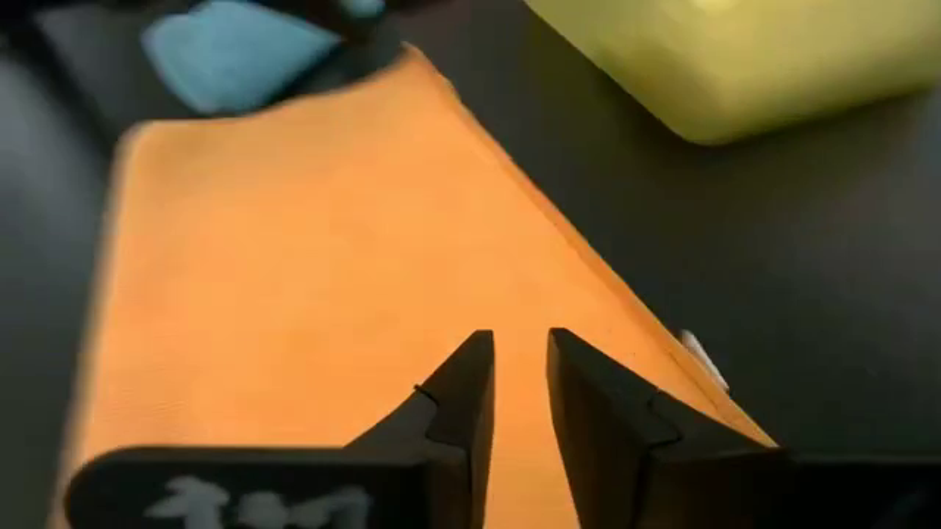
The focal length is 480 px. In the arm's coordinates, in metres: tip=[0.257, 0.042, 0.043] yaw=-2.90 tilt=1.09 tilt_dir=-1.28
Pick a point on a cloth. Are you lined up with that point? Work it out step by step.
Cloth: at (230, 50)
Where the gripper would land, going straight down: (525, 448)
Error right in the image ≈ -0.179 m
Error up in the image ≈ 0.263 m
Image right, in the arm's axes = (cos(yaw), sin(yaw)) = (cos(-2.90), sin(-2.90)) = (-0.971, -0.239)
Image up, in the arm's axes = (-sin(yaw), cos(yaw)) = (0.239, -0.971)
Move = error right × image right + error up × image up = -0.179 × (-0.971, -0.239) + 0.263 × (0.239, -0.971) = (0.237, -0.213) m
New position = tip + move = (0.257, 0.042) + (0.237, -0.213) = (0.494, -0.171) m
Length of the move = √(0.237² + (-0.213)²) = 0.319 m
Lined up (within 0.02 m)? 0.319 ≥ 0.02, so no
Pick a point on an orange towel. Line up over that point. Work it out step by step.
Orange towel: at (338, 234)
Where the gripper would land, going straight down: (525, 448)
Error right in the image ≈ -0.082 m
Error up in the image ≈ 0.106 m
Image right, in the arm's axes = (cos(yaw), sin(yaw)) = (cos(-2.90), sin(-2.90)) = (-0.971, -0.239)
Image up, in the arm's axes = (-sin(yaw), cos(yaw)) = (0.239, -0.971)
Move = error right × image right + error up × image up = -0.082 × (-0.971, -0.239) + 0.106 × (0.239, -0.971) = (0.105, -0.083) m
New position = tip + move = (0.257, 0.042) + (0.105, -0.083) = (0.362, -0.041) m
Length of the move = √(0.105² + (-0.083)²) = 0.134 m
Lined up before moving (within 0.02 m)? 0.134 ≥ 0.02, so no
